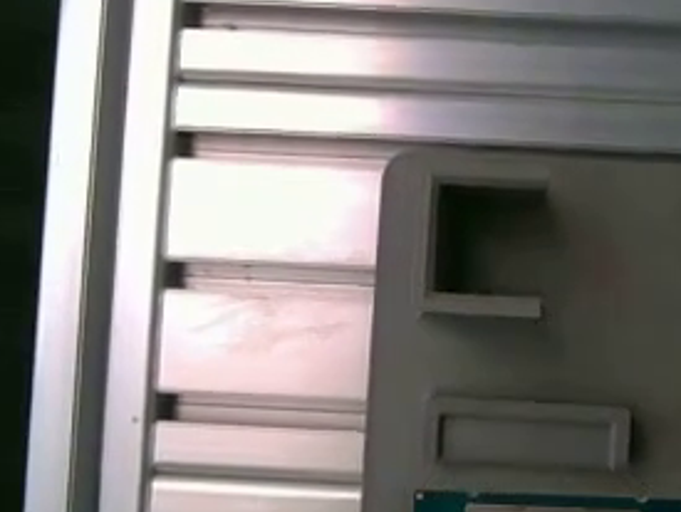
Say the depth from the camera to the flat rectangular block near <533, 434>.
10.7 inches
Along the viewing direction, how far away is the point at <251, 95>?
12.2 inches
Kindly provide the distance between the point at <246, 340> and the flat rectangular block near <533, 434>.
3.6 inches
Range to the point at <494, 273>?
11.3 inches
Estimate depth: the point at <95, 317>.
12.3 inches
